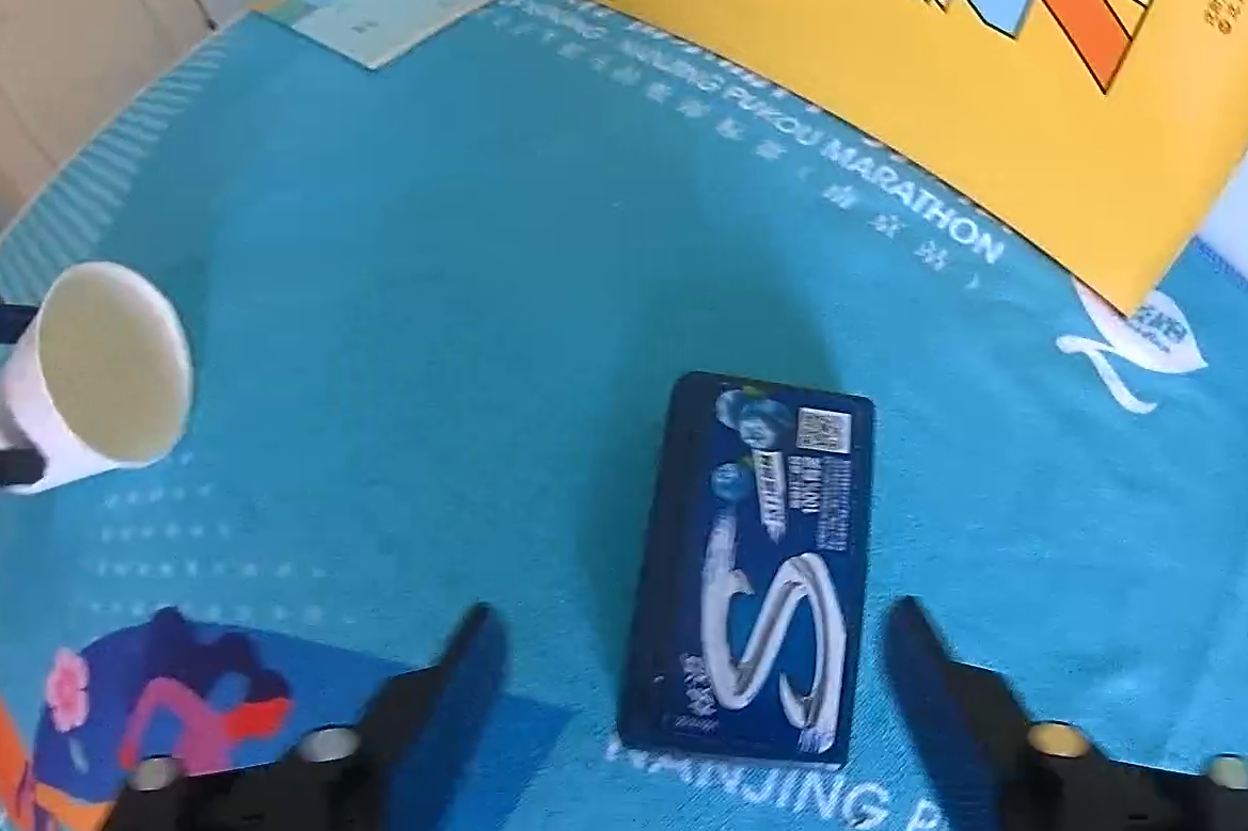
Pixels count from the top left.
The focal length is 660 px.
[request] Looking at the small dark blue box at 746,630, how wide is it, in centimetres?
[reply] 5.0 centimetres
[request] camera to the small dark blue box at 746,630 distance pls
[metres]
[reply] 0.137 metres
